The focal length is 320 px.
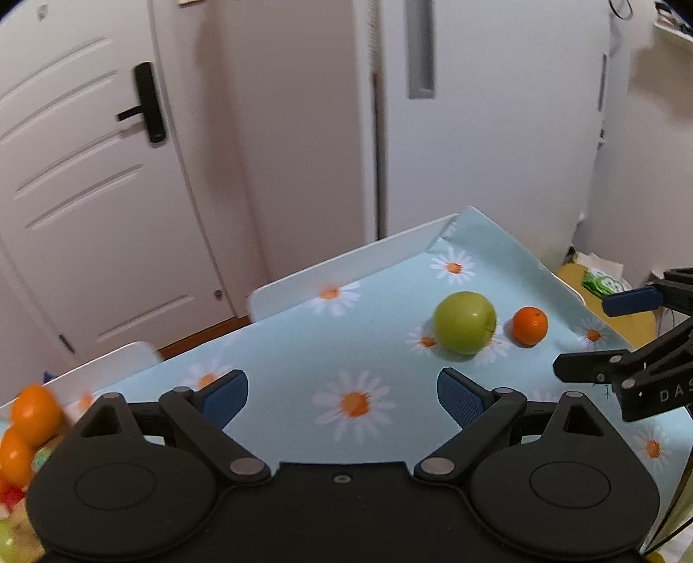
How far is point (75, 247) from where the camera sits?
833mm

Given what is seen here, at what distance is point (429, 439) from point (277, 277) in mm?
1048

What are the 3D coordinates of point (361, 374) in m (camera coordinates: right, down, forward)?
(0.015, 0.063, 0.267)

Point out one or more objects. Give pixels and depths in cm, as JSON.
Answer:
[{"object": "small orange", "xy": [529, 325], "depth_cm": 25.9}, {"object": "green apple", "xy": [464, 321], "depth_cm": 24.6}]

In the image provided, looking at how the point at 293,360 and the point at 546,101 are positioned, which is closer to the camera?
the point at 293,360

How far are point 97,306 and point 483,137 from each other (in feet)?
4.412

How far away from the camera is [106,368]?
248 mm

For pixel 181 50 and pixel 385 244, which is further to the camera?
pixel 181 50

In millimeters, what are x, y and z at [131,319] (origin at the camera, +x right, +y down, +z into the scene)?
(-867, 84, 1119)

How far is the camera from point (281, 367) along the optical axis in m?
0.274

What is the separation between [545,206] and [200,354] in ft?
2.740

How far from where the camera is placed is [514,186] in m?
0.561

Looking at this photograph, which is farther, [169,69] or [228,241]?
[228,241]

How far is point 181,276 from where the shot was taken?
1.146 meters

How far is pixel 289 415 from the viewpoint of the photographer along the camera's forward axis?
241 mm

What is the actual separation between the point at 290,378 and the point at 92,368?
0.201 metres

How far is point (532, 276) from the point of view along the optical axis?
0.987 ft

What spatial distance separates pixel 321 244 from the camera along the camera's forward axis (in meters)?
0.605
